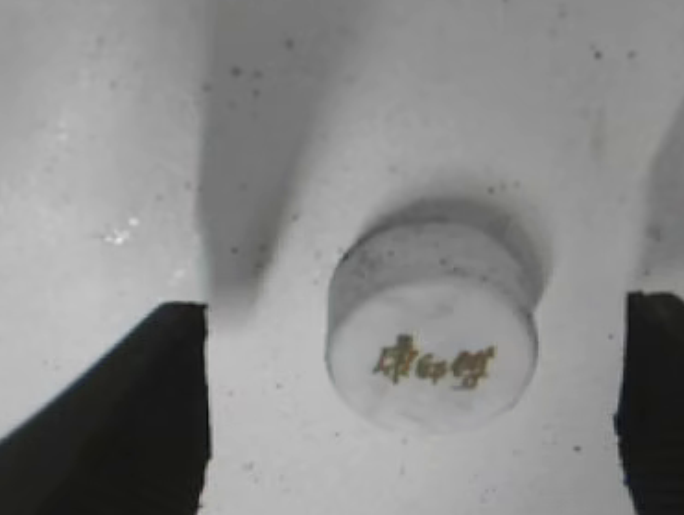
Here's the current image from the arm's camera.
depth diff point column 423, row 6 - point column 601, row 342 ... -3 cm.
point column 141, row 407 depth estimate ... 10 cm.
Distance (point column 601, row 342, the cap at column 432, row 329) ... 3 cm.
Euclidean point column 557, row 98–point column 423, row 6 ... 2 cm.
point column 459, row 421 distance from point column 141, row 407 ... 5 cm.
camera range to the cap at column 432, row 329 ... 12 cm.
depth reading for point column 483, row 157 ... 12 cm.
